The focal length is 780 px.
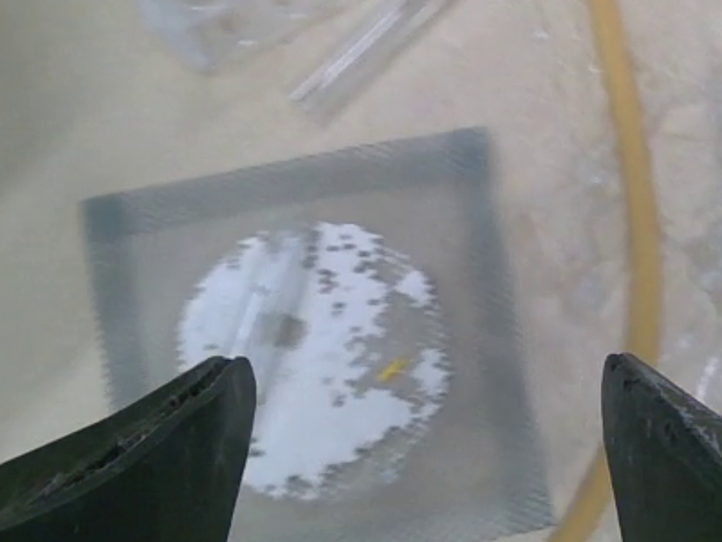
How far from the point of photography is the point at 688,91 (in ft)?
0.752

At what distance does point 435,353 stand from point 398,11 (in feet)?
0.354

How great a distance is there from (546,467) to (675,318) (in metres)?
0.059

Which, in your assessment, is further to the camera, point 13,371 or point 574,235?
point 13,371

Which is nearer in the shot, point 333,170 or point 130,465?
point 130,465

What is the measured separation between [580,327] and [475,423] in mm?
43

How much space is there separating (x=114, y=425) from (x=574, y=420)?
15.6 centimetres

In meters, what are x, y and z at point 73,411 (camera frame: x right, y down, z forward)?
(-0.087, 0.043, 0.252)

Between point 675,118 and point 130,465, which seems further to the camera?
point 675,118

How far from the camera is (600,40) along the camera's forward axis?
234 mm

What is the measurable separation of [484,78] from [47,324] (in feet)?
0.510

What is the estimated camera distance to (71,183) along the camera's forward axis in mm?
257

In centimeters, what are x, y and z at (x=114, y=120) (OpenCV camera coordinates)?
(-7.7, -4.8, 25.6)

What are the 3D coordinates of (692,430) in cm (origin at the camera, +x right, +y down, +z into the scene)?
(4.3, 2.1, 9.8)

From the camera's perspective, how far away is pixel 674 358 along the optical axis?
22.6cm

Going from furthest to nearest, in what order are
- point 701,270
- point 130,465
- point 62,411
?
point 62,411 > point 701,270 > point 130,465

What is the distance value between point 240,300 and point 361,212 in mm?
46

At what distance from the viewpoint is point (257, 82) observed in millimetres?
250

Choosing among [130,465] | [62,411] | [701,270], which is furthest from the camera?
[62,411]

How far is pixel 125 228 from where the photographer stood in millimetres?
253

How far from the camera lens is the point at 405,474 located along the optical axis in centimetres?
23.5

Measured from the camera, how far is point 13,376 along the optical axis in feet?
0.839

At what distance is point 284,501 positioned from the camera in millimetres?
240
